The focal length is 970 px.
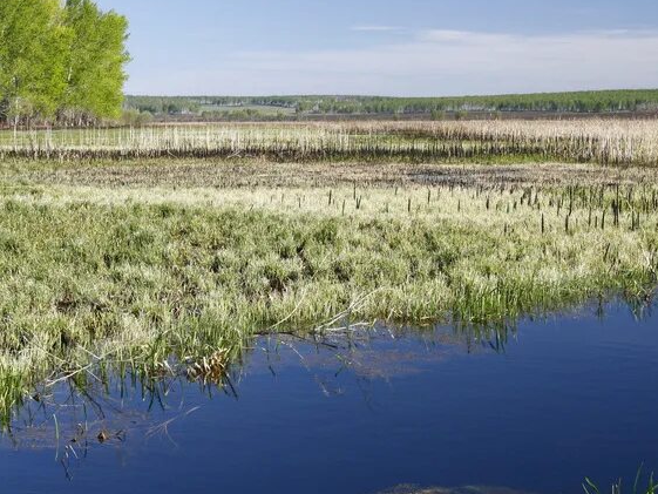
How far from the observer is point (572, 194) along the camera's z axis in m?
24.5

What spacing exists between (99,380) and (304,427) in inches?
93.3

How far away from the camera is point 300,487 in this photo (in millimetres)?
6818

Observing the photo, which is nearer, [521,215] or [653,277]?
[653,277]

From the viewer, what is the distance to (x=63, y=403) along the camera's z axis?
868cm

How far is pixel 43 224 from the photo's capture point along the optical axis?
17.3 m

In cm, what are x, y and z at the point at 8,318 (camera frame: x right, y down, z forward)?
(-357, 80, 1081)

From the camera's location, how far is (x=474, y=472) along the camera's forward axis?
23.2 feet

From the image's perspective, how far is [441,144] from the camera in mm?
54209

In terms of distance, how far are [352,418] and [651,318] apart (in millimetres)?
5680

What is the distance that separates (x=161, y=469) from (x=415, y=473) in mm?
1874

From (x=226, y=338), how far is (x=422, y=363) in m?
2.12

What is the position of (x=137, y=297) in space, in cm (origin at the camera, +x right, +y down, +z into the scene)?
(-237, 63, 1202)

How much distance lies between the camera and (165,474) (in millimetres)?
7067

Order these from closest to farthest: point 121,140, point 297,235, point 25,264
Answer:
point 25,264 < point 297,235 < point 121,140

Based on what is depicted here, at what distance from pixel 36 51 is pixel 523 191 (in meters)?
50.9

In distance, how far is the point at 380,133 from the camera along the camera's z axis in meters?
71.7

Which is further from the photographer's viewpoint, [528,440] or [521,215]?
[521,215]

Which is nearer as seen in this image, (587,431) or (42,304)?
(587,431)

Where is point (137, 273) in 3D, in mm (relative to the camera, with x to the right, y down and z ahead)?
(-2597, 367, 13165)

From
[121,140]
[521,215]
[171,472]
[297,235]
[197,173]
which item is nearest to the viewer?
[171,472]

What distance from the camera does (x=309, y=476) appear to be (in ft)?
23.0

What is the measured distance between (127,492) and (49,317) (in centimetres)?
449
